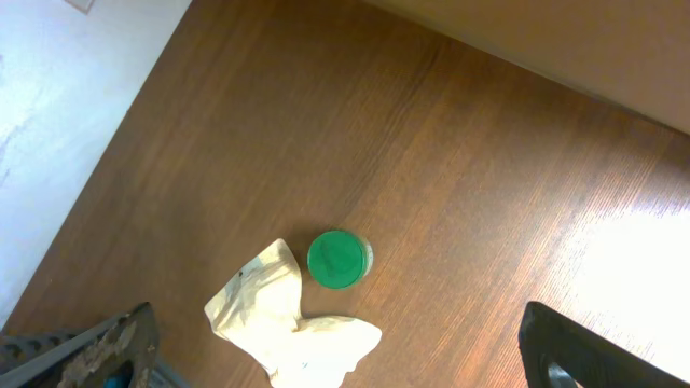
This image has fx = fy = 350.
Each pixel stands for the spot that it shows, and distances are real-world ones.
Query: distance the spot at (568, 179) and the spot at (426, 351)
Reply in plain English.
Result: Taking depth into account, the spot at (568, 179) and the spot at (426, 351) are 279 mm apart.
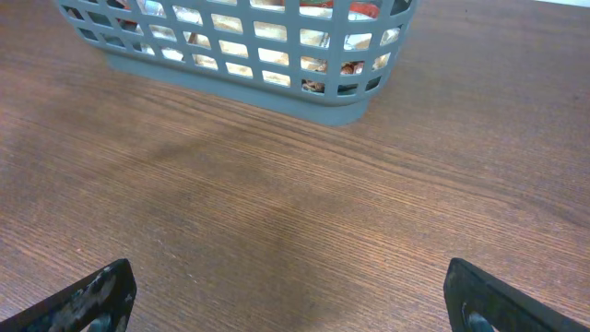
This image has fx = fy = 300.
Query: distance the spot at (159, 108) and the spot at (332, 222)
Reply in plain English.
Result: Taking depth into account, the spot at (159, 108) and the spot at (332, 222) are 222 mm apart.
